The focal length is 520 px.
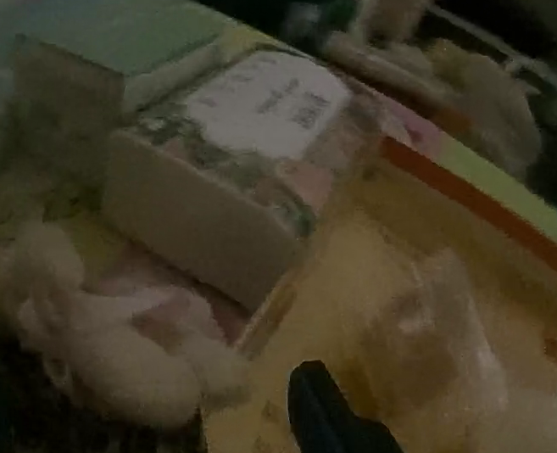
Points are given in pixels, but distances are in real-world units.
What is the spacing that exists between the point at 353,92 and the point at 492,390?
164 mm

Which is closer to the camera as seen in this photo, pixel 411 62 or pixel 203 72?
pixel 203 72

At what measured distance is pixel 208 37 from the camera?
24.3cm

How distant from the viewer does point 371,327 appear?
19.4 cm

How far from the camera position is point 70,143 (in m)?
0.225

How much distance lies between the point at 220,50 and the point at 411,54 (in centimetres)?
108.4

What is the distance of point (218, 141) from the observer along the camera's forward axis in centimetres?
19.7

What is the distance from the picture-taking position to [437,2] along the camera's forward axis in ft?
5.559

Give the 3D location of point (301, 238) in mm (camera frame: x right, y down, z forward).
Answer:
(8, 4, 187)

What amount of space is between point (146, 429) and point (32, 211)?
0.462ft

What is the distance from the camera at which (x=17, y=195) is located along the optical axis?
220 millimetres

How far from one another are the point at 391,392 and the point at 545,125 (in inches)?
76.82

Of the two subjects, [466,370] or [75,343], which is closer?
[75,343]

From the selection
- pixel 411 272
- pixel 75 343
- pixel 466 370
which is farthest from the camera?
pixel 411 272

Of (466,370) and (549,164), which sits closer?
(466,370)

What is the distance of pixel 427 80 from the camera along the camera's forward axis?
0.962 meters

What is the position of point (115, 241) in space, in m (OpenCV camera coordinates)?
(-0.071, 0.007, 0.221)

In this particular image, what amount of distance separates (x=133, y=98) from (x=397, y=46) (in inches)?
46.98

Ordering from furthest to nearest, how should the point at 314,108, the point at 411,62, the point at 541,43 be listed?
the point at 541,43 > the point at 411,62 > the point at 314,108

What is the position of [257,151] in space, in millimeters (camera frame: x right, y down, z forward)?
(-8, -29, 200)

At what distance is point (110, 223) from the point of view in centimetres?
22.3

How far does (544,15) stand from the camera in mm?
1745

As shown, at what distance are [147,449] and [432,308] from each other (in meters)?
0.120
